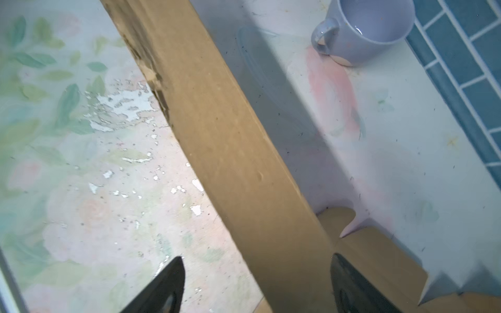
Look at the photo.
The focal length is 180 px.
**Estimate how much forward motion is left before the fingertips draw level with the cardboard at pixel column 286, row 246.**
Roughly 10mm

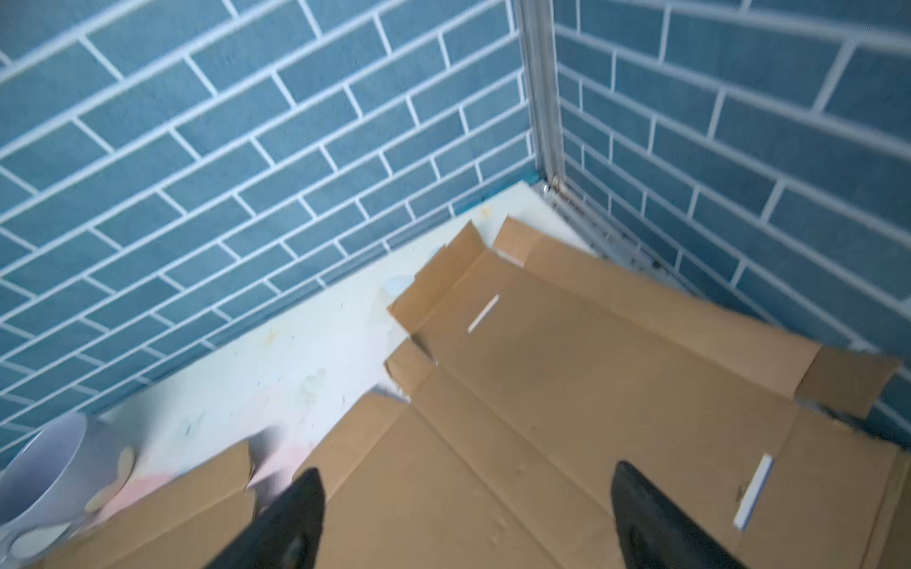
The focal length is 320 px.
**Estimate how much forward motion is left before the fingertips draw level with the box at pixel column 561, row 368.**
Roughly 201mm

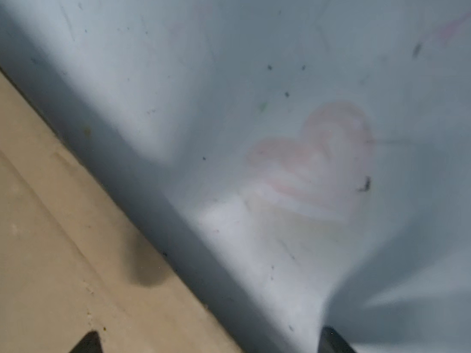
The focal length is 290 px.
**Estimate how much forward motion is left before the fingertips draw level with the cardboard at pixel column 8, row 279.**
Roughly 58mm

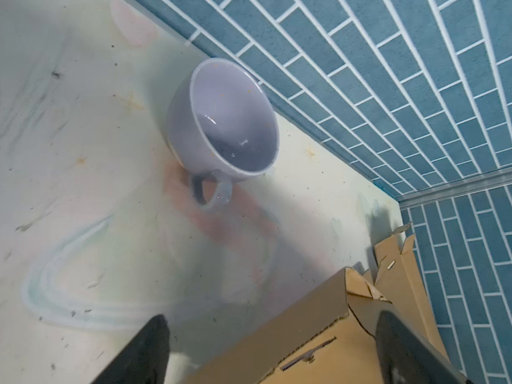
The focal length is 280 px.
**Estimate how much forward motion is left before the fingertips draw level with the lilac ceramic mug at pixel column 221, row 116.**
Roughly 269mm

